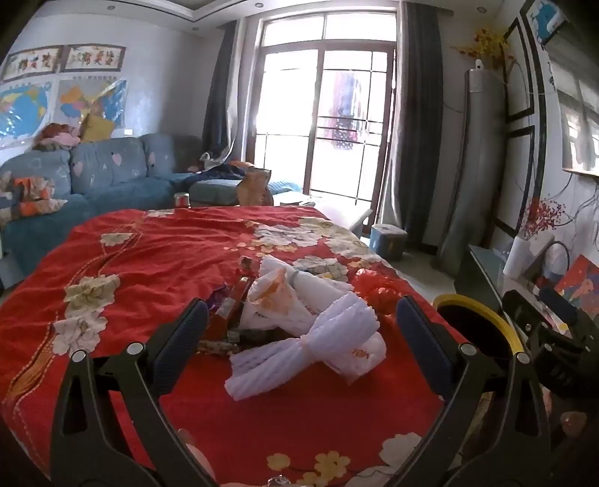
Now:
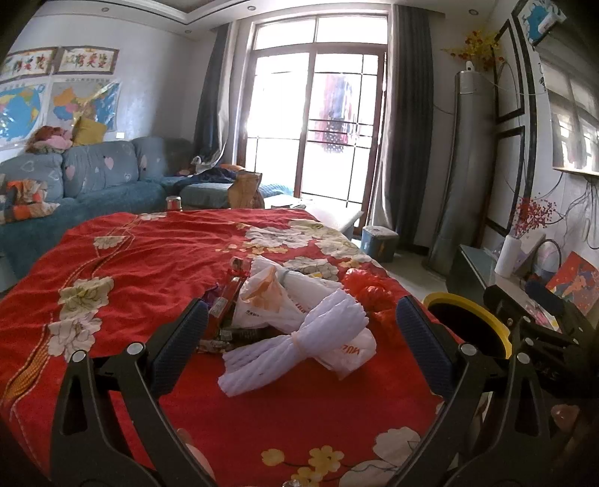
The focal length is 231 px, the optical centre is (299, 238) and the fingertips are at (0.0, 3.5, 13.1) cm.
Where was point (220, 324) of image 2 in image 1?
[227, 325]
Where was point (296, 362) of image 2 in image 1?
[304, 366]
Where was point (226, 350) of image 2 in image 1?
[233, 352]
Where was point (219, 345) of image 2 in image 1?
[226, 347]
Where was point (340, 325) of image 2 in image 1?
[351, 330]
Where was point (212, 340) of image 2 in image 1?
[219, 341]
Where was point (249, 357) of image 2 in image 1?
[257, 360]
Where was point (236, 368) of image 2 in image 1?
[243, 371]
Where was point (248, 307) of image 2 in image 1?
[257, 309]
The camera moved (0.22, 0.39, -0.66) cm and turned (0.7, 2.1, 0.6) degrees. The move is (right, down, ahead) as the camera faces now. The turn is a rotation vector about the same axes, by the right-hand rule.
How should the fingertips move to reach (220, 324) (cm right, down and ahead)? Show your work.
In image 1: (227, 325)
Lens distortion: small
With the camera's turn undone = (227, 325) rotated by (-0.7, -2.1, -0.6) degrees = (218, 330)
Shift in y = 330 − 324 = 6 px, too small to triangulate
Depth ≈ 24.8 cm
Right of the camera ≈ -9.4 cm
Down from the camera ≈ 10.1 cm
Offset = (right, down, depth) − fingertips = (-9.4, 10.1, 24.8) − (0.0, 3.5, 13.1) = (-9.4, 6.6, 11.7) cm
Between the fingers? no
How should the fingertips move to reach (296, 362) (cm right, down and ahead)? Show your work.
In image 1: (304, 366)
Lens distortion: too large to triangulate
Depth ≈ 18.9 cm
Right of the camera ≈ -0.3 cm
Down from the camera ≈ 11.3 cm
Offset = (right, down, depth) − fingertips = (-0.3, 11.3, 18.9) − (0.0, 3.5, 13.1) = (-0.3, 7.8, 5.8) cm
Between the fingers? no
